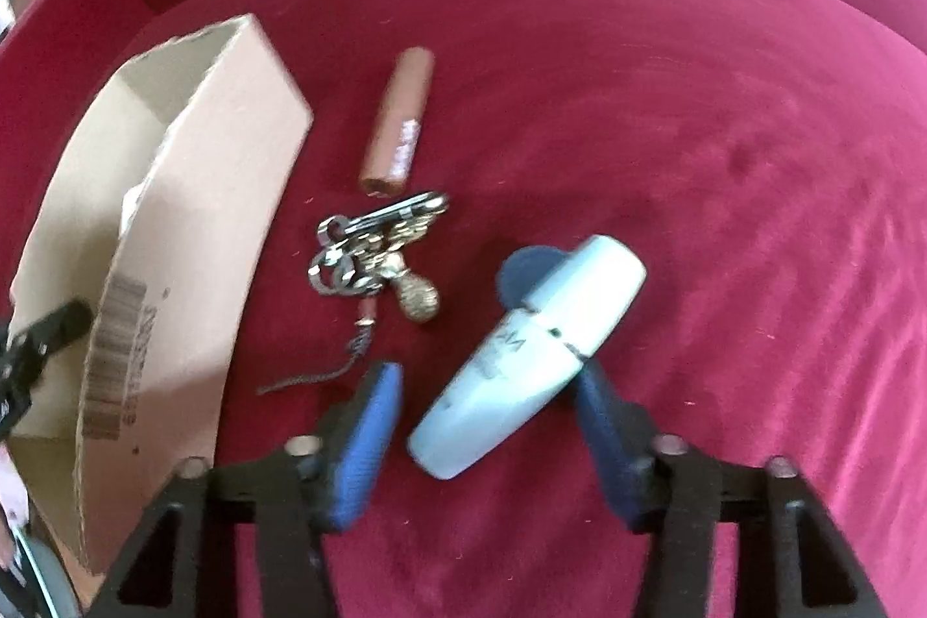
Question: To put the box near (165,190) at the white bottle, which way in the frame must it move? Answer with up or down. Answer in JSON.
Answer: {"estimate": "down"}

Question: The box near (165,190) is staying where it is; to get the brown tube there, must it go farther from the camera or closer to it? Answer in JSON.
Answer: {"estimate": "closer"}

Question: Which way does the white bottle have to go in the picture to reach the brown tube? Up or down? Answer in JSON.
Answer: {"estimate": "up"}

Question: The cushion near (810,193) won't move. To reach it, does the white bottle go up or down in the image? Answer in JSON.
Answer: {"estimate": "up"}

Question: Taking the box near (165,190) as the fixed target, in which direction, right or left, must the brown tube travel within the frame? Answer in JSON.
Answer: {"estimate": "left"}

Question: Would you say the white bottle is wider than 0.01 m? Answer in JSON.
Answer: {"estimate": true}

Question: The white bottle is the target. Which way does the box near (165,190) have to move in the image to reach it, right or left? Answer in JSON.
Answer: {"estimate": "right"}

